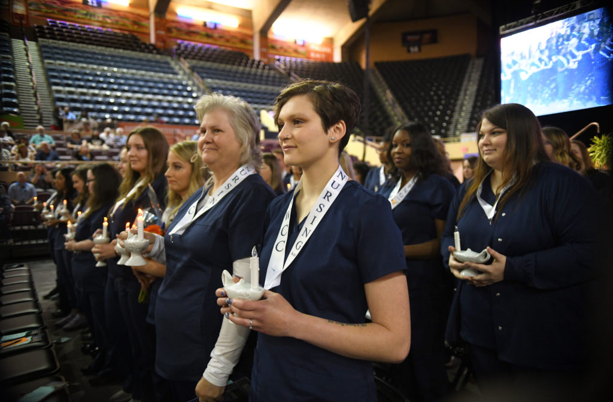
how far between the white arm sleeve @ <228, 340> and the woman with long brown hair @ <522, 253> approximately 3.5 ft
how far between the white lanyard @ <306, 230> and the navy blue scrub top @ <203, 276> approximately 1.8 ft
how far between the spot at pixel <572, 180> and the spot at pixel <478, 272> approximately 1.5 ft
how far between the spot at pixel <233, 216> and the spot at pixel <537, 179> approximately 3.7 ft
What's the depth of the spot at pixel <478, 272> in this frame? approximately 5.1 ft
